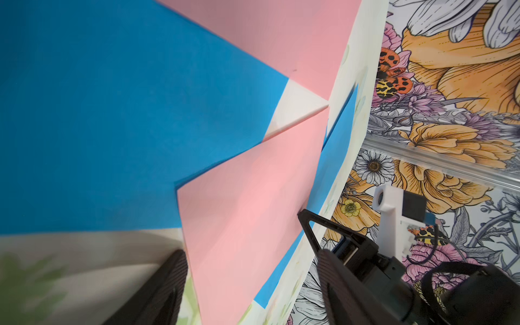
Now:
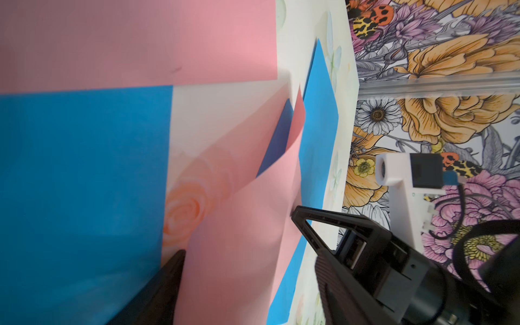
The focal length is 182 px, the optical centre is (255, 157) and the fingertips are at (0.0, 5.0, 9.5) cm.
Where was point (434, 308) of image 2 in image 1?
[400, 316]
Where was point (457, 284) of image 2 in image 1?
[422, 302]
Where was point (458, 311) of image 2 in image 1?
[420, 321]
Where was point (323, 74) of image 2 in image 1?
[351, 112]
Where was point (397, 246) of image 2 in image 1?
[381, 257]
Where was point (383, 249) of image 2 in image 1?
[370, 257]
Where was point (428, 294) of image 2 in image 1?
[397, 305]
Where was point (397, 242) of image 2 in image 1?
[381, 255]
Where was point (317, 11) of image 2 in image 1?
[361, 63]
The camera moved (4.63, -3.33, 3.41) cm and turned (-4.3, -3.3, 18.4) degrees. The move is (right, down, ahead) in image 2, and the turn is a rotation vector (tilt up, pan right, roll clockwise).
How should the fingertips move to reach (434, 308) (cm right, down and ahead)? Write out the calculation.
Same point in image 1: (400, 316)
Lens distortion: small
Corrected for the turn = (400, 316) rotated by (4.3, 3.3, -18.4) degrees = (451, 247)
Disparity in y = 247 - 308 = -61 px
Pixels from centre = 247 - 157 = 90 px
Depth = (focal length * move down - pixels from centre * move ahead) / disparity = (182 * (-3.33) - 90 * 3.41) / (-61) = (-606.06 - 306.9) / (-61) = -912.96 / (-61) = 15.0 cm
Right of the camera: about 14.8 cm
Down from the camera: about 11.6 cm
From the fingertips = (right, down, depth) - fingertips = (14.8, 11.6, 15.0) - (0.0, 5.0, 9.5) = (14.8, 6.6, 5.5) cm
Is that point where the fingertips would close? no
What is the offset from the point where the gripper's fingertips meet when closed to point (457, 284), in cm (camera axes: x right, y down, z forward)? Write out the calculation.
Same point in image 1: (422, 302)
Lens distortion: small
Corrected for the turn = (422, 302) rotated by (4.3, 3.3, -18.4) degrees = (471, 228)
Disparity in y = 228 - 284 = -56 px
Pixels from centre = 228 - 157 = 71 px
Depth = (focal length * move down - pixels from centre * move ahead) / disparity = (182 * (-3.33) - 71 * 3.41) / (-56) = (-606.06 - 242.11) / (-56) = -848.17 / (-56) = 15.1 cm
Right of the camera: about 16.8 cm
Down from the camera: about 9.9 cm
From the fingertips = (right, down, depth) - fingertips = (16.8, 9.9, 15.1) - (0.0, 5.0, 9.5) = (16.8, 4.9, 5.6) cm
Is that point where the fingertips would close? no
